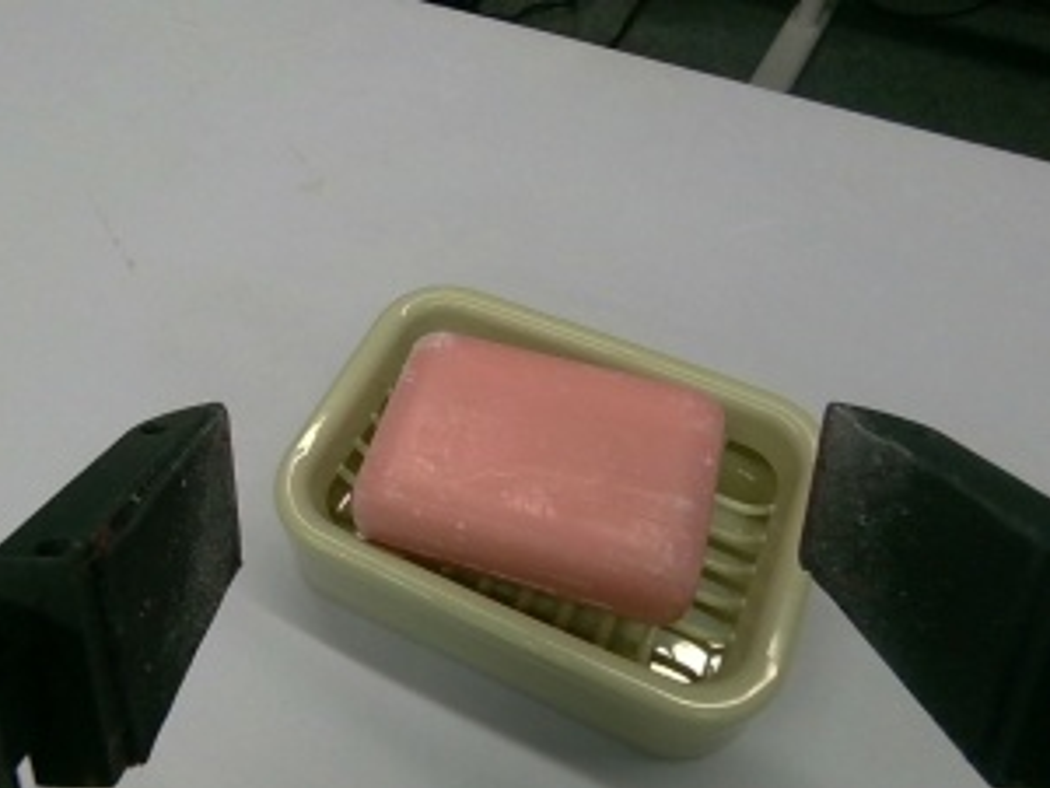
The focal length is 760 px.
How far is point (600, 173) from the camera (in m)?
0.278
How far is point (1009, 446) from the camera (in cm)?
21.3
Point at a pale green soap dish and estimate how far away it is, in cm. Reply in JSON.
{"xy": [666, 684], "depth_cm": 15.4}
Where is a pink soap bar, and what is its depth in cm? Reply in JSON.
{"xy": [537, 471], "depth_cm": 16.5}
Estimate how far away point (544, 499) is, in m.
0.162
